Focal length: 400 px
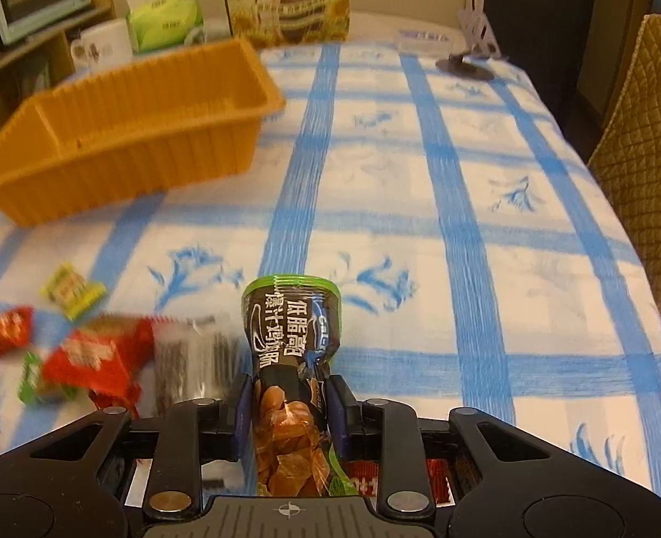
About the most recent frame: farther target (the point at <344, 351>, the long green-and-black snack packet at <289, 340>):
The point at <344, 351>
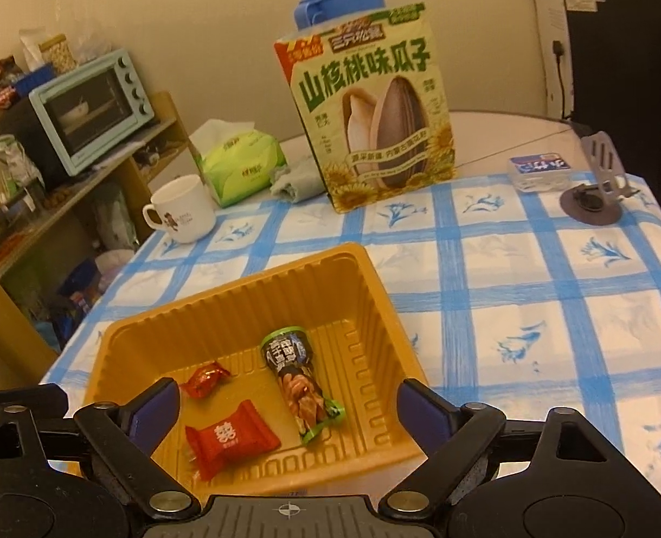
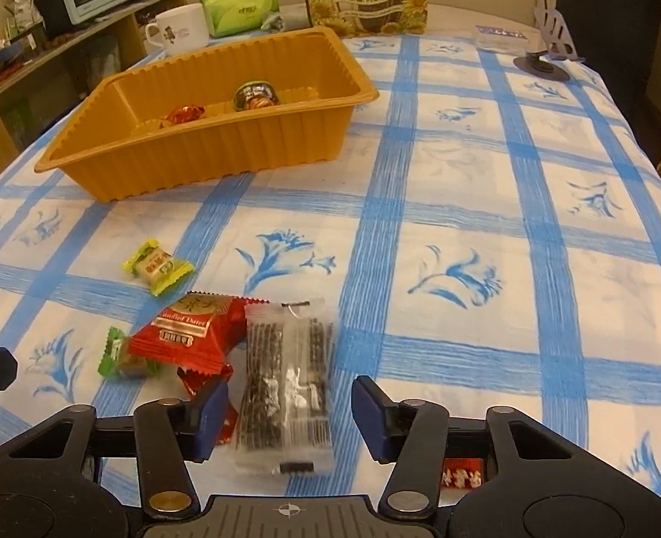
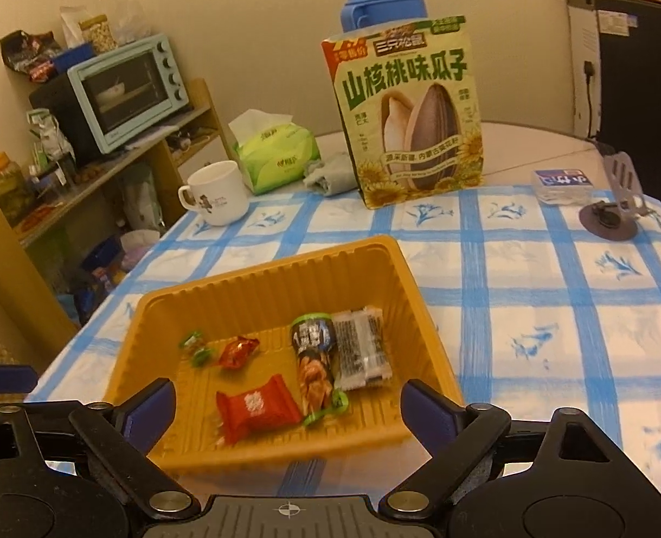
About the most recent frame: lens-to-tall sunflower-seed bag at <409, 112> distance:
0.498 m
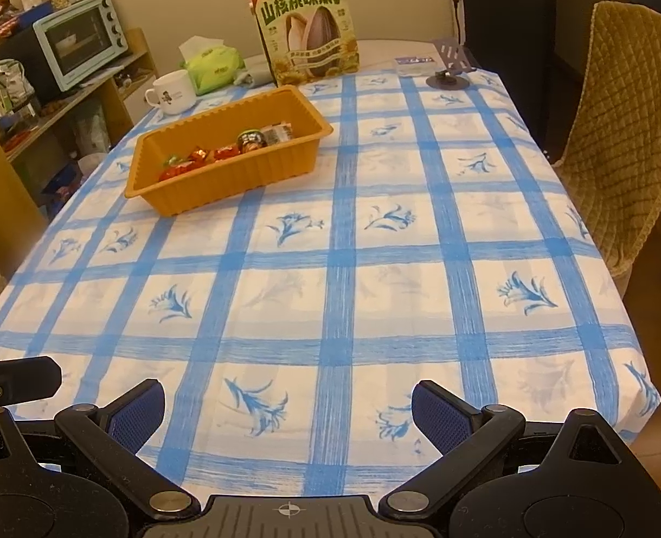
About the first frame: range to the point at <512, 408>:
0.185 m
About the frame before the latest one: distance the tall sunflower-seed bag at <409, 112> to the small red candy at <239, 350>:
0.362 m
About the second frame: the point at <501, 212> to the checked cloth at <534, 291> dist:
0.141 m
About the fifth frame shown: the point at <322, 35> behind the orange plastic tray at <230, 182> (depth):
0.229 m
